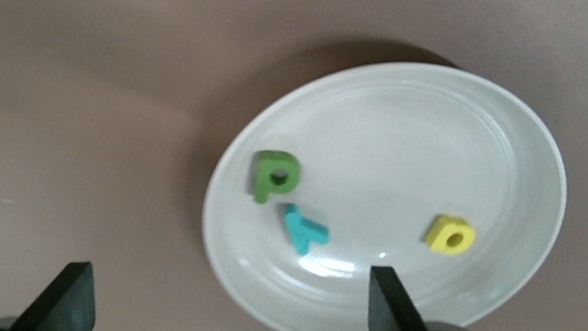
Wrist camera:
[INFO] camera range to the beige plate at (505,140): 0.253 metres.
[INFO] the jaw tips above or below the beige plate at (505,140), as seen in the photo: Below.
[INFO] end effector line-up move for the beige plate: 0.141 metres to the right, 0.030 metres up.
